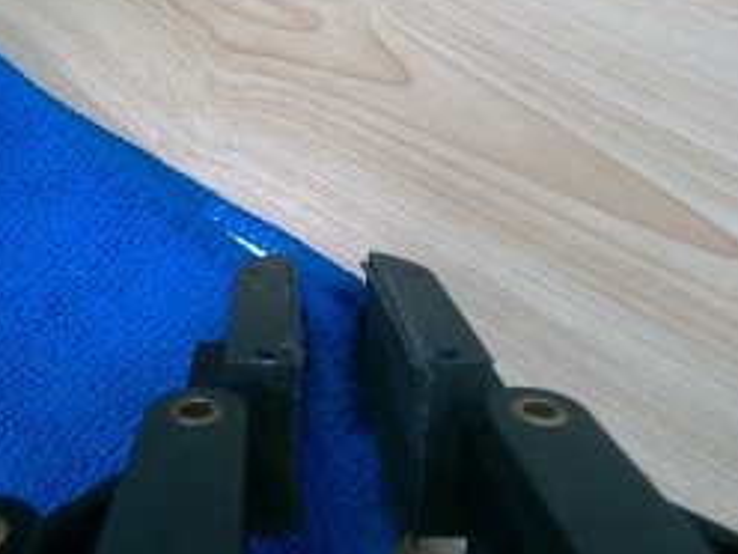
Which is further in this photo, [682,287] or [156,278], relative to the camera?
[682,287]

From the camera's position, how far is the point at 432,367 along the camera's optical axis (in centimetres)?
7.2

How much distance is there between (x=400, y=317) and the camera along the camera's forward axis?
81 mm

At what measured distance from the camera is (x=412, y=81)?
140 mm

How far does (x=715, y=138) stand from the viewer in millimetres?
138

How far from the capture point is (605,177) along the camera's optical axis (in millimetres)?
132

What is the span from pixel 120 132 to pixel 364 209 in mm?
55

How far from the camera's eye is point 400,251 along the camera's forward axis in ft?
0.40

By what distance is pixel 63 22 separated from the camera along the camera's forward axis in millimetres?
143

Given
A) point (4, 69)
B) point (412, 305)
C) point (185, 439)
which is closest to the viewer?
point (185, 439)

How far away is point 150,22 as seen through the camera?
0.473 ft

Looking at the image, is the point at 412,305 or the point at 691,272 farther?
the point at 691,272

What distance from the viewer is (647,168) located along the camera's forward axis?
13.4 centimetres

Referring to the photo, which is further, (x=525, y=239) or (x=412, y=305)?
(x=525, y=239)

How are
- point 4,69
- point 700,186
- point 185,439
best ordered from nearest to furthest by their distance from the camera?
point 185,439 → point 4,69 → point 700,186

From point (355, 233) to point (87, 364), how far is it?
5.6 cm

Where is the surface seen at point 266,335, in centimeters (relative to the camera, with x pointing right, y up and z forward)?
(-1.2, -0.7, 7.5)

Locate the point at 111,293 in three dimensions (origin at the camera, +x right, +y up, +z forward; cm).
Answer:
(-3.9, -0.3, 9.3)

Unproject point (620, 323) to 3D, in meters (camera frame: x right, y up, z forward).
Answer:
(0.043, -0.008, 0.120)

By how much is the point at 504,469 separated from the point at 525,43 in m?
0.11

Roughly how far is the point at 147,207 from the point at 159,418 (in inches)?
1.83

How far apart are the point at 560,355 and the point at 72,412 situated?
0.263 ft
